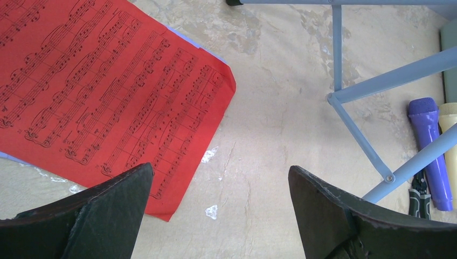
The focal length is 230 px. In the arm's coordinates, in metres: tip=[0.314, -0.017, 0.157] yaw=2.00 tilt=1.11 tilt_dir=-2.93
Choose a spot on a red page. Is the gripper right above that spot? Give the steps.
Red page: pixel (116, 94)
Going straight down, the gripper lands at: (176, 175)
Gap right in the image ≈ -0.075 m
Gap up in the image ≈ 0.089 m
Image right, in the arm's axes = (cos(yaw), sin(yaw)) = (cos(2.00), sin(2.00)) = (-0.416, 0.909)
Image up, in the arm's axes = (-sin(yaw), cos(yaw)) = (-0.909, -0.416)
Move = gap right * image right + gap up * image up = -0.075 * (-0.416, 0.909) + 0.089 * (-0.909, -0.416) = (-0.050, -0.105) m
New position = tip + move = (0.314, -0.017) + (-0.050, -0.105) = (0.264, -0.122) m
Length of the move = sqrt((-0.050)^2 + (-0.105)^2) = 0.116 m
Lined up (within 0.02 m)? 0.116 >= 0.02, so no
